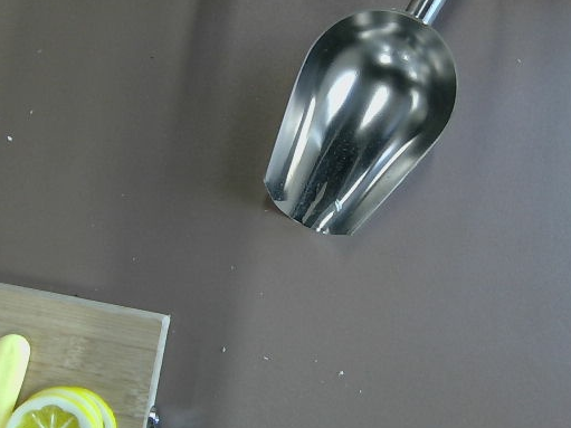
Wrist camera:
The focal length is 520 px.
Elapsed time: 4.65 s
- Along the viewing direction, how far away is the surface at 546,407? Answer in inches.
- 13.7 inches.
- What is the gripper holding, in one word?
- nothing
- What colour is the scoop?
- shiny silver
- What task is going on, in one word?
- unclear
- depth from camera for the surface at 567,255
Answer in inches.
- 13.7 inches.
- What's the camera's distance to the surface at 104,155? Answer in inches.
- 14.1 inches.
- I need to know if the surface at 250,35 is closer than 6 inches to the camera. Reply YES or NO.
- NO.
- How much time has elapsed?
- 4.65 s
